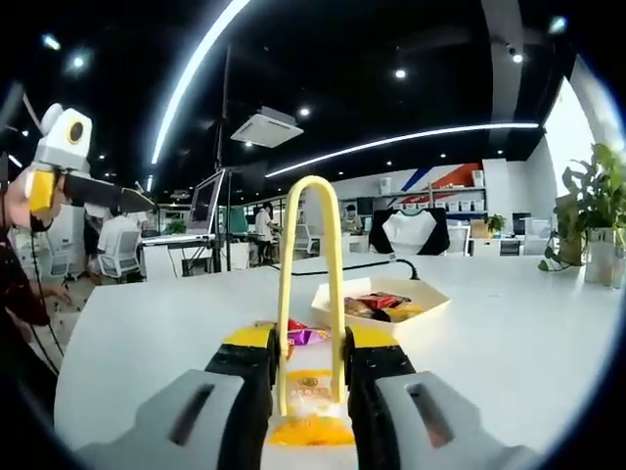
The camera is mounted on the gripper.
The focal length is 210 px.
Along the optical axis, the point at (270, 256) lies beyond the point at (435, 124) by 1.86 m.
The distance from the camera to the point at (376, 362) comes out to 0.07 m.
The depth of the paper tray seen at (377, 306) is 0.25 m.
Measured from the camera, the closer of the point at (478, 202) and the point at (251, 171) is the point at (251, 171).
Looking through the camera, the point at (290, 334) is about 0.20 m away.
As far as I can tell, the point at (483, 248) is 1.81 m from the camera.
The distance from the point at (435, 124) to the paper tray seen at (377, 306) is 4.15 m.
